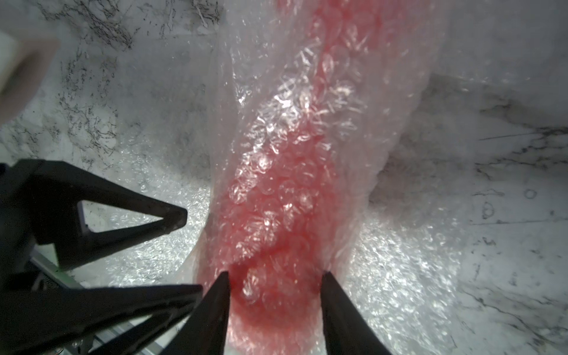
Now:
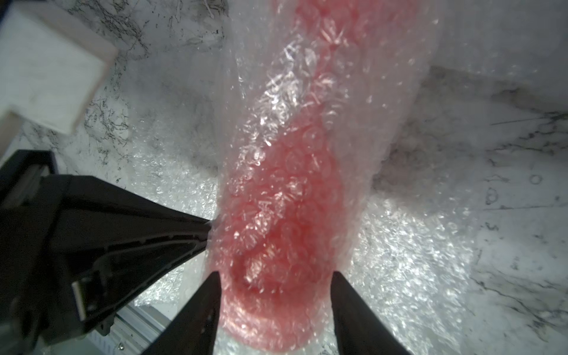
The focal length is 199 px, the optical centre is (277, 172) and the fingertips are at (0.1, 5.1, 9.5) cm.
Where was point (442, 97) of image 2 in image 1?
[433, 108]
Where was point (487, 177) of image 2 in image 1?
[482, 191]
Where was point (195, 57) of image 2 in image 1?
[187, 66]
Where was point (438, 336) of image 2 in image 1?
[423, 348]
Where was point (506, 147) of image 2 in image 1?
[500, 161]
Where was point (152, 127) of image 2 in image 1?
[141, 135]
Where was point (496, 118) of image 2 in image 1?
[490, 133]
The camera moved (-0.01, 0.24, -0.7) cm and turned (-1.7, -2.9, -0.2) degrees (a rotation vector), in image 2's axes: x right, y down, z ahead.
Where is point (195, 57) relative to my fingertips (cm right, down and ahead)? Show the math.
In image 1: (187, 66)
Lens distortion: small
Without the rotation = (187, 66) rotated by (1.7, 2.9, 0.2) degrees = (198, 60)
Parallax in x = 198 − 195 = 3 px, too small to triangulate
Depth by eye ≈ 19.6 cm
Right of the camera ≈ -8.1 cm
Down from the camera ≈ -10.6 cm
From the fingertips = (right, down, depth) − fingertips = (-8.1, -10.6, 19.6) − (0.1, 5.1, 9.5) = (-8.2, -15.7, 10.1) cm
Between the fingers? no
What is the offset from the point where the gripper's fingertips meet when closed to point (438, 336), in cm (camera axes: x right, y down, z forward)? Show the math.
In image 1: (423, 348)
Lens distortion: small
Without the rotation = (423, 348) rotated by (1.7, 2.9, 0.2) degrees = (434, 345)
Parallax in y = 345 − 336 = 9 px, too small to triangulate
Depth by eye ≈ 15.1 cm
Right of the camera ≈ 12.3 cm
Down from the camera ≈ 11.6 cm
From the fingertips = (right, down, depth) − fingertips = (12.3, 11.6, 15.1) − (0.1, 5.1, 9.5) = (12.2, 6.5, 5.6) cm
Between the fingers? no
